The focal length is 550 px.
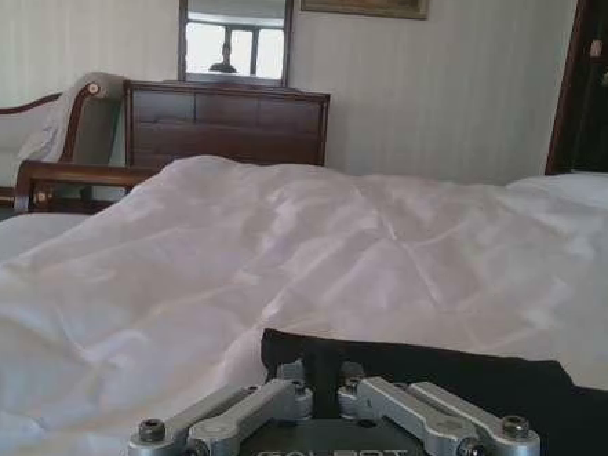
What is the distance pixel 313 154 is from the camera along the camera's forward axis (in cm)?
319.3

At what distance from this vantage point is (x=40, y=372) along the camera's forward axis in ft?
1.155

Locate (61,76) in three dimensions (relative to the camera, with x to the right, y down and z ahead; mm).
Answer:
(-1559, -974, 3465)

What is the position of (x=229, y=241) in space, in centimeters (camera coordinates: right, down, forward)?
(-10.4, 2.0, 75.5)

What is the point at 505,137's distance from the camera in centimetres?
374.5

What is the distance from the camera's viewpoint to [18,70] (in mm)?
3441

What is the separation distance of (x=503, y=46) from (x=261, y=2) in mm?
1594

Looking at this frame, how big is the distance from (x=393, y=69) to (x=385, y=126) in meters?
0.363

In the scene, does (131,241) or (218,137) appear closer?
(131,241)

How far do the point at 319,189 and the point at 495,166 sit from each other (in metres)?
2.896

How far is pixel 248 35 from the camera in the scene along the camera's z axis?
346.9 centimetres

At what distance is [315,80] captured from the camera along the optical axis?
3583 mm

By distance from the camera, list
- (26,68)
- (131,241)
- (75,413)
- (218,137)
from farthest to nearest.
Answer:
(26,68) → (218,137) → (131,241) → (75,413)

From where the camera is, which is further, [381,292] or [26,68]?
[26,68]

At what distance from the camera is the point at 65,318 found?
421 millimetres

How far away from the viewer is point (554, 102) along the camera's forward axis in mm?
3714

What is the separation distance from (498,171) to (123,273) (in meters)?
3.601

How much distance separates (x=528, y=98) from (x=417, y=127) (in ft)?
2.514

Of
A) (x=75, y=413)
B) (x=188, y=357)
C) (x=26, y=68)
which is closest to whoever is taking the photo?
(x=75, y=413)

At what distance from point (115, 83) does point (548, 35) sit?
2.736 meters

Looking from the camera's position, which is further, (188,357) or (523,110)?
(523,110)

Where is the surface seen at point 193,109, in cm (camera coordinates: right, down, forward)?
(-62.8, -67.2, 309.5)

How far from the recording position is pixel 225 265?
670mm
